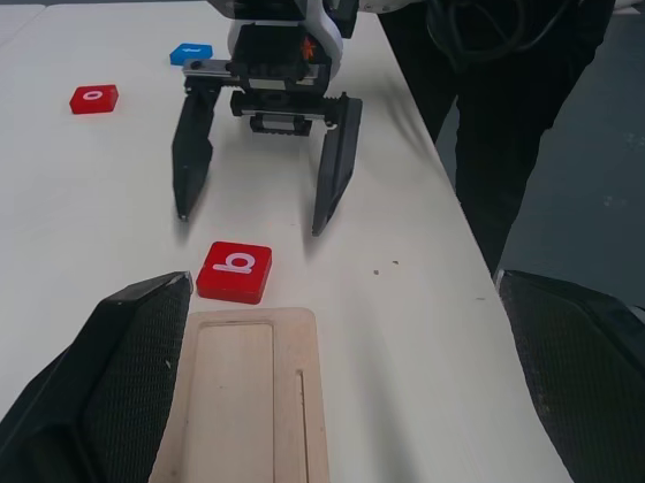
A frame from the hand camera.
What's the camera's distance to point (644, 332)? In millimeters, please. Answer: The depth is 70 millimeters.
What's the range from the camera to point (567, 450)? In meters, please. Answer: Estimated at 0.079 meters.
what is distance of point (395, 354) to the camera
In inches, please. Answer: Estimated at 8.5 inches.
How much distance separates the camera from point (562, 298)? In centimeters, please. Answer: Looks like 8.0 centimeters.
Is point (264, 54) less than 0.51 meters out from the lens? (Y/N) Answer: Y.
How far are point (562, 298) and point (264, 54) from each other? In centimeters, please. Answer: That's roughly 18.9 centimeters.
